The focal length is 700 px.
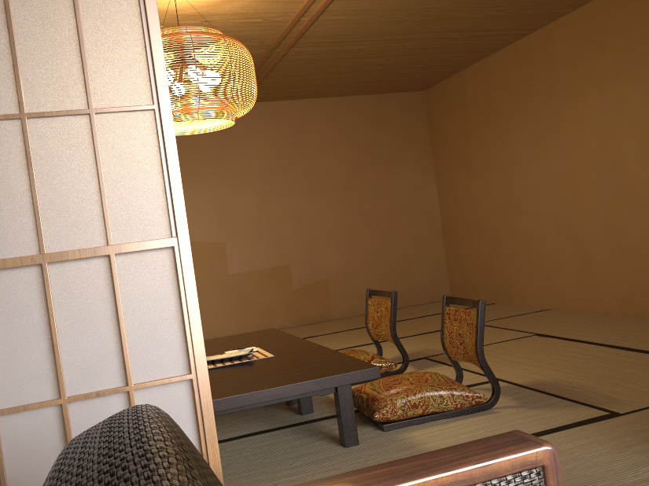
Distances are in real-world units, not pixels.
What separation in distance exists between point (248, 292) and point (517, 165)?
310 centimetres

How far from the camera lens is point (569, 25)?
5722 mm

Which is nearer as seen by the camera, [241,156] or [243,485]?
[243,485]

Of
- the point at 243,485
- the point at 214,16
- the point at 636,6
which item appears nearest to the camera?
the point at 243,485

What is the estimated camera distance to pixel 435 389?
11.2ft

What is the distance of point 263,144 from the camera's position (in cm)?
767

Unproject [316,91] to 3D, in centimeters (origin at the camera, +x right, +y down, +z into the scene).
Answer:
(-8, -163, 751)

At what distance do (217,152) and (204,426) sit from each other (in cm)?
622

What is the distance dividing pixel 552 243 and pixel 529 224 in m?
0.37

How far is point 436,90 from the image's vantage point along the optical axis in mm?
7992

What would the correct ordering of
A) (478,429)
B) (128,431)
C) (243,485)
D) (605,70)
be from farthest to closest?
(605,70)
(478,429)
(243,485)
(128,431)

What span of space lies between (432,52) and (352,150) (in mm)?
1836

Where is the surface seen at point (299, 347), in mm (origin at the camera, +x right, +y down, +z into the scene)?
(-142, 590, 3946)

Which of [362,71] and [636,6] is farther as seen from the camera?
[362,71]

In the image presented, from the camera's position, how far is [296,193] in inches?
306

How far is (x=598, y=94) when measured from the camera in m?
5.51

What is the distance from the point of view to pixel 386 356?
5207mm

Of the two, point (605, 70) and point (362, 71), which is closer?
point (605, 70)

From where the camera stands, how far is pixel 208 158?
24.5 feet

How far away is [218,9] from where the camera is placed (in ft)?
14.9

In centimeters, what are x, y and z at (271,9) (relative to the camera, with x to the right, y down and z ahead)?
(-35, -155, 465)

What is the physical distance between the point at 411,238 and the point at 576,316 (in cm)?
265

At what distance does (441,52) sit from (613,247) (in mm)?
2362
